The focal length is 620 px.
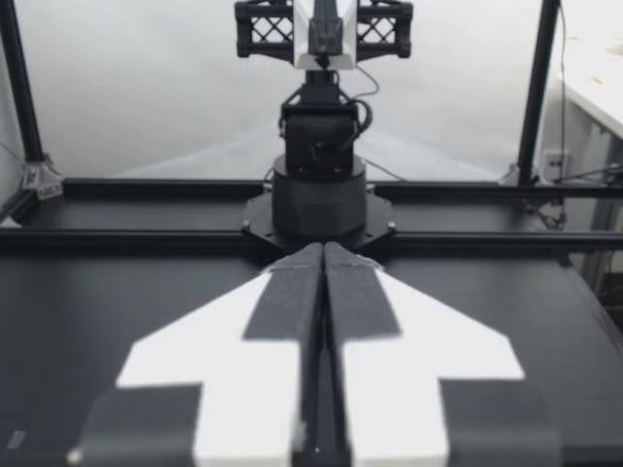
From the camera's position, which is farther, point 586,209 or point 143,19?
point 586,209

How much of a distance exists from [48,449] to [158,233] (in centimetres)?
34.7

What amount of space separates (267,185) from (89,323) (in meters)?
0.370

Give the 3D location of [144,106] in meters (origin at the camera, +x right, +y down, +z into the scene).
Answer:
(-0.307, -0.204, 1.023)

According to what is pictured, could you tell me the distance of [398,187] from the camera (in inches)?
37.44

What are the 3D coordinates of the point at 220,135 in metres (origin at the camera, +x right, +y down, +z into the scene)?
(-0.188, -0.162, 1.061)

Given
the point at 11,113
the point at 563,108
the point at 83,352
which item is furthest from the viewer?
the point at 563,108

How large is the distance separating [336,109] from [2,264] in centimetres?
45.4

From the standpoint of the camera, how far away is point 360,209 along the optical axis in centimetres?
80.0

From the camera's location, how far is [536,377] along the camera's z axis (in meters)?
0.583

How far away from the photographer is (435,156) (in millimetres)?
1069

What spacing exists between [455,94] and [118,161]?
57.9 cm

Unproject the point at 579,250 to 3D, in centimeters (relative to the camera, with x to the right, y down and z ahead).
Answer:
(32.4, 2.7, 80.8)

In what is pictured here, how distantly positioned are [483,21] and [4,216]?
75.9 centimetres

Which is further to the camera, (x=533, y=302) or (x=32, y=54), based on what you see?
(x=32, y=54)

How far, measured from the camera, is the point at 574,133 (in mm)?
1204

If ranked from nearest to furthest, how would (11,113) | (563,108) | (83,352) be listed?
(83,352) → (11,113) → (563,108)

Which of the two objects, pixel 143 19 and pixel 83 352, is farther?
pixel 143 19

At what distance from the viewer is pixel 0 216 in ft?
2.772

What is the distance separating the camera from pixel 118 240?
804 millimetres

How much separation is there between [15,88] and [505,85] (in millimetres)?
752

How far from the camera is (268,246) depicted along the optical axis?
776 millimetres

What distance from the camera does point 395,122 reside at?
41.01 inches
